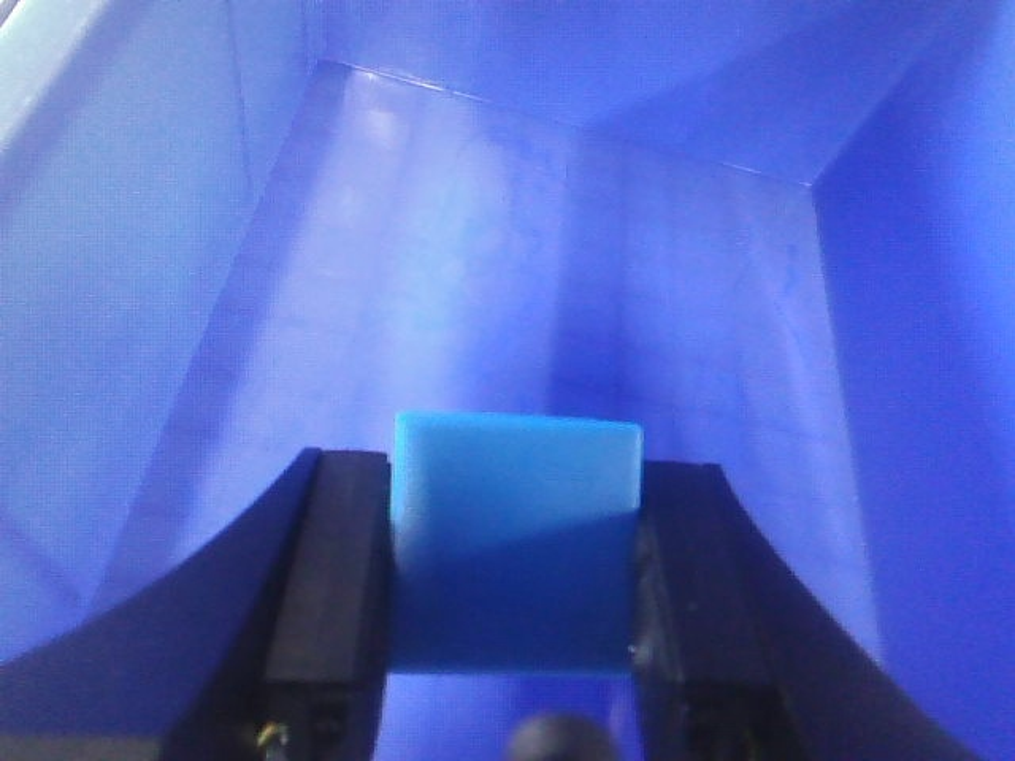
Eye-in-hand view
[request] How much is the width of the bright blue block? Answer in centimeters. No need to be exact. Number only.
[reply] 3
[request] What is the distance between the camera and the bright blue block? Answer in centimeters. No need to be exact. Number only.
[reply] 10
